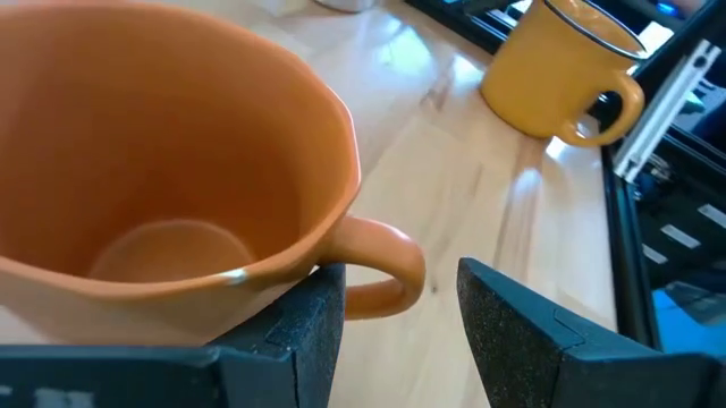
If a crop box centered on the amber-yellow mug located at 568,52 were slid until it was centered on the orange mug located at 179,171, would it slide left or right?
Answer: Left
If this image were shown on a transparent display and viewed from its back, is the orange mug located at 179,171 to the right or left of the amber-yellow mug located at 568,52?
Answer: Right
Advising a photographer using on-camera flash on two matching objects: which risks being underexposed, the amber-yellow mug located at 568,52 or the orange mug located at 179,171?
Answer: The amber-yellow mug
